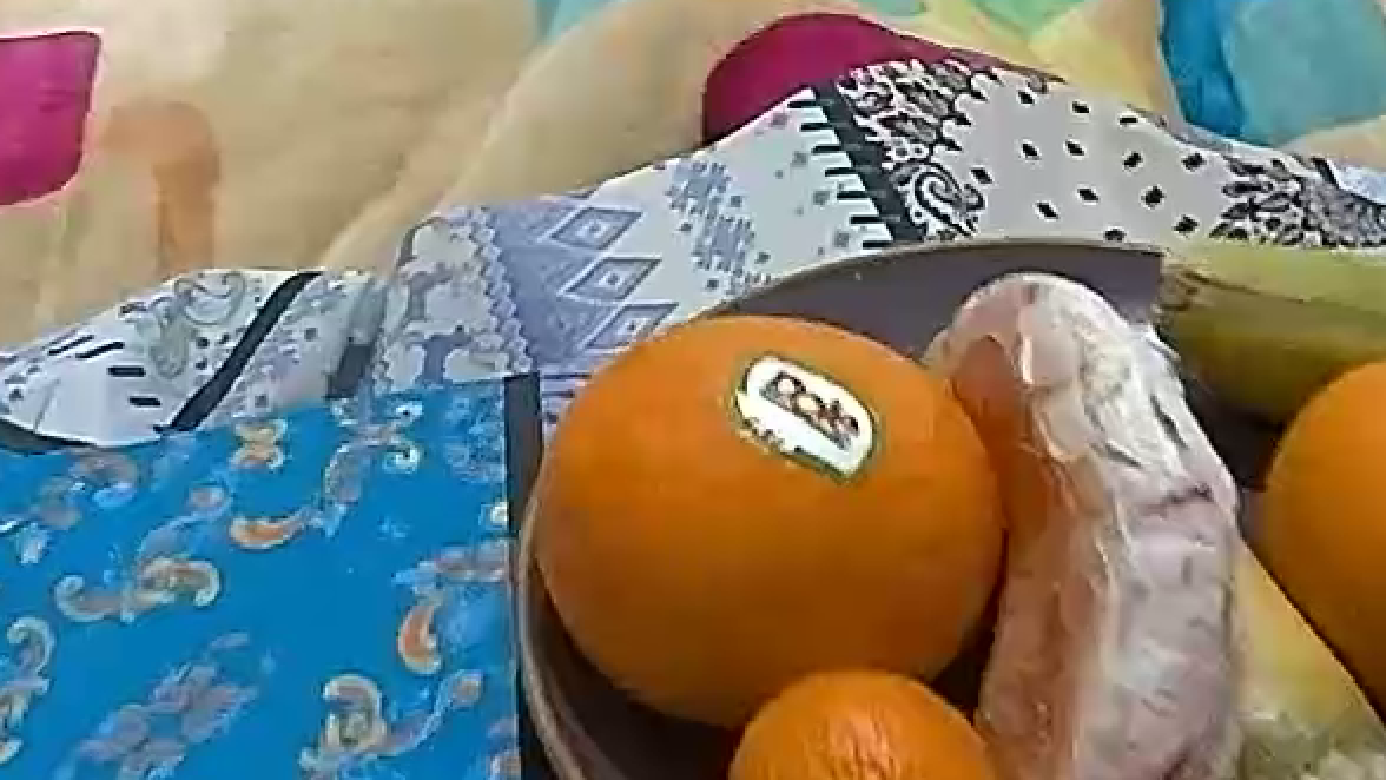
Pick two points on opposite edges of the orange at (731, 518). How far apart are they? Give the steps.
True size ≈ 6.4 cm
Edges: (536, 571), (987, 451)
Size in pixels = √((987 − 536)² + (571 − 451)²) = 467 px
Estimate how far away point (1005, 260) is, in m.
0.302
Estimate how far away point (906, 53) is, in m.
0.440
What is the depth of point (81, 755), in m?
0.221
